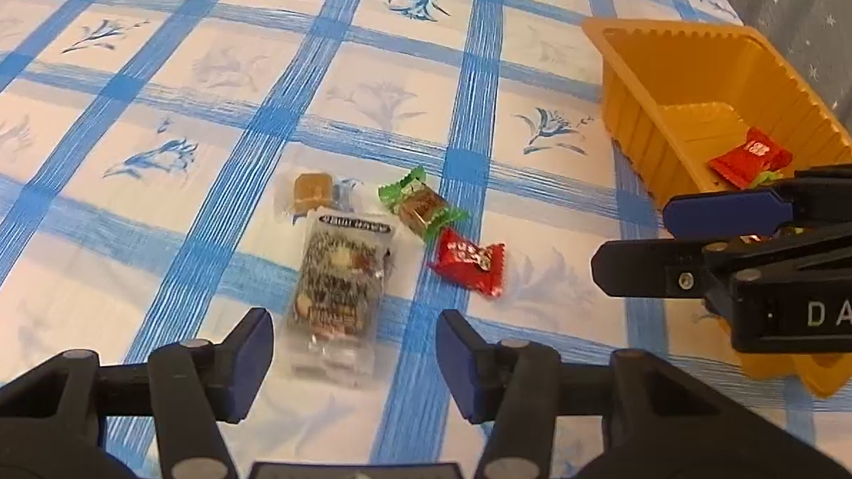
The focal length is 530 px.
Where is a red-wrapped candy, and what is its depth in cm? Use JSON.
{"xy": [475, 268], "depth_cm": 25.5}
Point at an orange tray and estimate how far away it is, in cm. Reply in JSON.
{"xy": [685, 87], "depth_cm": 36.3}
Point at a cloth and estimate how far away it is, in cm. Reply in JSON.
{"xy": [75, 178], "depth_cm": 29.1}
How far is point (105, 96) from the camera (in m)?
0.338
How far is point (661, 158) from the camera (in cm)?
27.6
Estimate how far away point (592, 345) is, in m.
0.245
